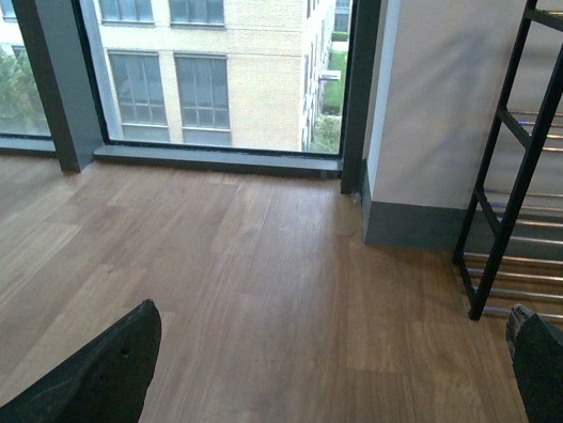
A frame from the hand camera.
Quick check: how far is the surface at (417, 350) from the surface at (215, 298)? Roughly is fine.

The surface at (215, 298) lies at a distance from the surface at (417, 350) of about 39 cm.

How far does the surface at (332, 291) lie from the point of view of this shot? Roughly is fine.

From where the picture was taken, the surface at (332, 291) is about 85 cm away.

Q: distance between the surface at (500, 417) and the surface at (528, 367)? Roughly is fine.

The surface at (500, 417) and the surface at (528, 367) are 64 cm apart.

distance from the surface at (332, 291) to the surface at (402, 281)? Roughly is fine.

The distance from the surface at (332, 291) to the surface at (402, 281) is 15 cm.

